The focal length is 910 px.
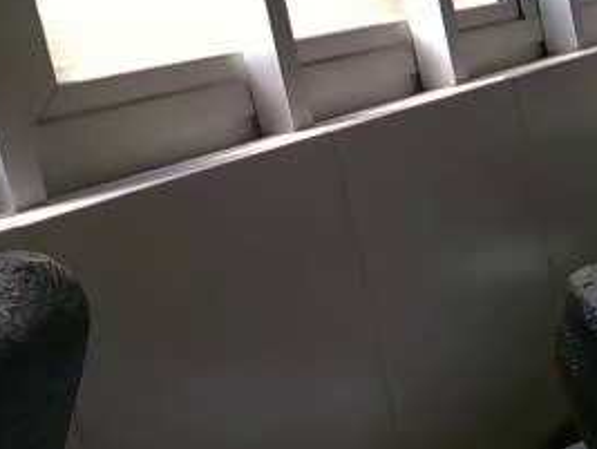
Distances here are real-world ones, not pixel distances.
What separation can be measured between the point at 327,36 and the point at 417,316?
213 millimetres

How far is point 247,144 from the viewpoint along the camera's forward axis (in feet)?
1.84

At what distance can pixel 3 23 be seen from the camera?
432 millimetres

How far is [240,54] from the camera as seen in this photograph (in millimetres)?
573

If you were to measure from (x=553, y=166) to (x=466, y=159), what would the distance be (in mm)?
116

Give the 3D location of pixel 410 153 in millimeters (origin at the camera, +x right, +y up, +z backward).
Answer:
(68, 44, -558)

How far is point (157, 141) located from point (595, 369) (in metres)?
0.45

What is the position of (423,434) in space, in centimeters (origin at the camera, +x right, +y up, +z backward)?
(7.5, -12.6, -55.4)

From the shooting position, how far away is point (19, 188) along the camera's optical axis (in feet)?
1.39

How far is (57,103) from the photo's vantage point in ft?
1.57

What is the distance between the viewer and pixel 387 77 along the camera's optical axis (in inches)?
26.88

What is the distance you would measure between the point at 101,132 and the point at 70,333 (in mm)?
413

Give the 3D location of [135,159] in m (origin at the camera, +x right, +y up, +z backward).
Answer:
(-0.093, 0.037, -0.510)

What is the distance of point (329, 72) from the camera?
0.64m

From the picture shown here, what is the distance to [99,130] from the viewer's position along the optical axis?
1.617ft

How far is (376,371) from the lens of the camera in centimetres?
52.7
